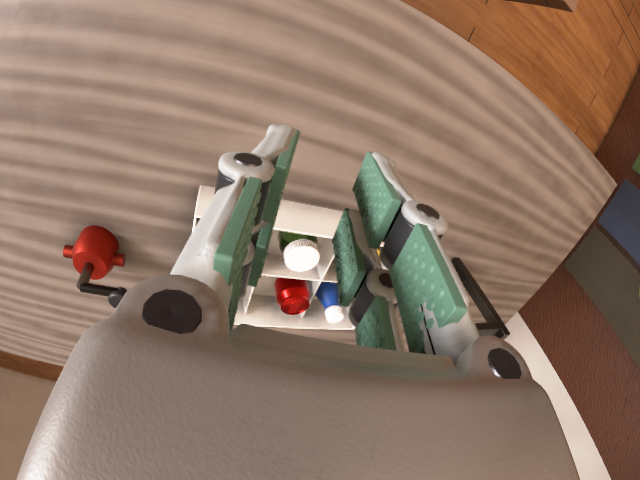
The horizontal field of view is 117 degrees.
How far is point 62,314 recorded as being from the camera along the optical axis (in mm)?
470

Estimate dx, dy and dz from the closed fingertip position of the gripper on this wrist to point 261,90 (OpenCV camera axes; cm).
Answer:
(-6.6, -15.7, 19.7)

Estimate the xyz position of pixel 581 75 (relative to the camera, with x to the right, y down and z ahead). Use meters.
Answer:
(1.498, -0.942, 1.171)

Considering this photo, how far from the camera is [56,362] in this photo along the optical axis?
1.862 feet

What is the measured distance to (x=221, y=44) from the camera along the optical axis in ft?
0.917

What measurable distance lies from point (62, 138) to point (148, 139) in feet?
0.407

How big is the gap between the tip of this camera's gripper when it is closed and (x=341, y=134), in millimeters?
284

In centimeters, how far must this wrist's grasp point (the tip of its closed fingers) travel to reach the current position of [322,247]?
36.2

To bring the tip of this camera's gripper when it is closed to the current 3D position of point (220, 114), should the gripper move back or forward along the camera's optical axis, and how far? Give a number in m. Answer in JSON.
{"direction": "forward", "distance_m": 0.203}

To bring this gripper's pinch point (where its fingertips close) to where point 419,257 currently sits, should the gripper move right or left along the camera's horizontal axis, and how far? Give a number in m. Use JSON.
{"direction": "right", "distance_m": 0.028}

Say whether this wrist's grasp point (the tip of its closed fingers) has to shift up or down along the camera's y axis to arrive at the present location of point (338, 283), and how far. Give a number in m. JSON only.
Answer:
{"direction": "down", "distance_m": 0.031}

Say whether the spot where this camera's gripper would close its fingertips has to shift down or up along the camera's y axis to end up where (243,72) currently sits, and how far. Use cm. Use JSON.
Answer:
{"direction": "up", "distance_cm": 17.3}

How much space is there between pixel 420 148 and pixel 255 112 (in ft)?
0.769

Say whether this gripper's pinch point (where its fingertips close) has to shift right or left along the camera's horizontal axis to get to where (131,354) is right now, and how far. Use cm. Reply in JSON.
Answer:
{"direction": "left", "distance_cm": 2.0}

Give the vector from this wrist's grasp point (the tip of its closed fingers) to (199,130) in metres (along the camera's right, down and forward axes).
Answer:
(-0.142, -0.117, 0.209)

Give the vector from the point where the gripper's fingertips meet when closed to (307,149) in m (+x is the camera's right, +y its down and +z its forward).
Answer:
(-0.015, -0.102, 0.259)

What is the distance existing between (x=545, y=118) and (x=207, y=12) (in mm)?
543

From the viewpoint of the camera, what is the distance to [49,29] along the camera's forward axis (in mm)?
199

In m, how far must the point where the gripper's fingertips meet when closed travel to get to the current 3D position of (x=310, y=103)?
0.266

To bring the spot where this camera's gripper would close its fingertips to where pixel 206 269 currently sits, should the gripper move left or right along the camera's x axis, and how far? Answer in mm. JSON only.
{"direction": "left", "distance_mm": 19}
